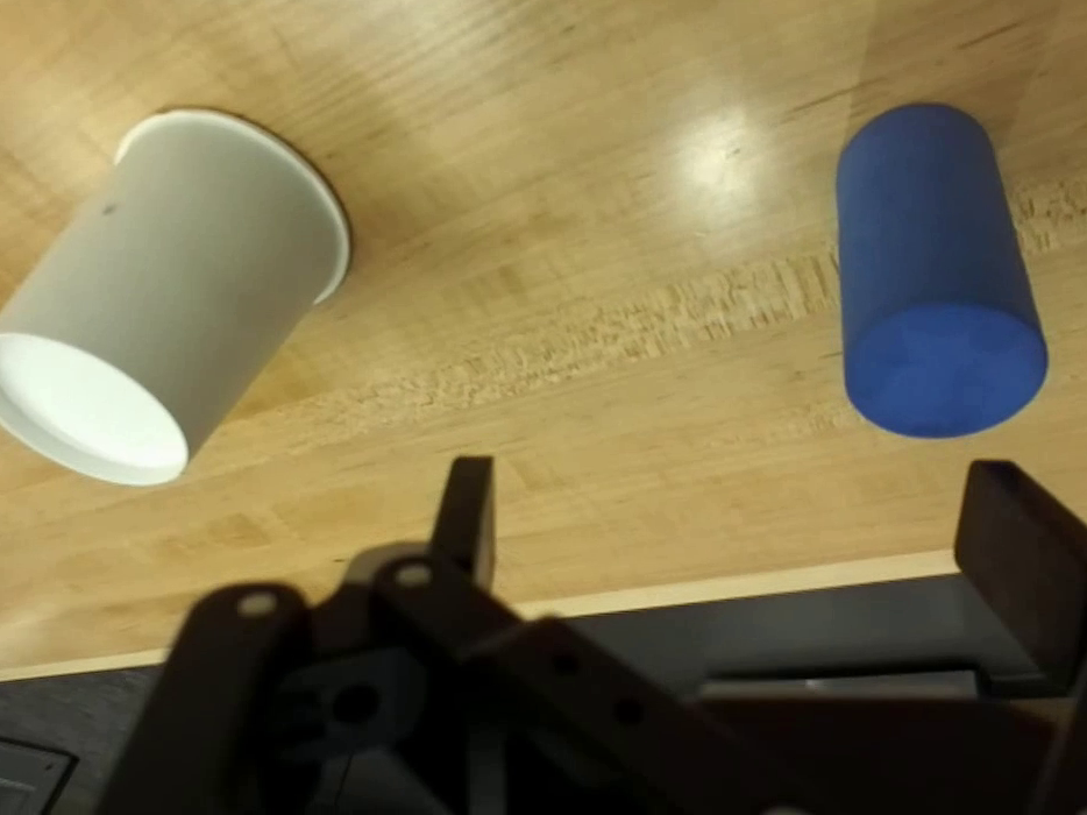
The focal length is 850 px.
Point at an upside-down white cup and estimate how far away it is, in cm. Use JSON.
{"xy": [165, 280], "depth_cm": 21.8}
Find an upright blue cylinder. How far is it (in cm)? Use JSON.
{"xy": [928, 257], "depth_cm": 16.6}
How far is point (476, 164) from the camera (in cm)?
24.6
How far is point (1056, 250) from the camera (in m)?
0.227
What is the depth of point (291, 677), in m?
0.101
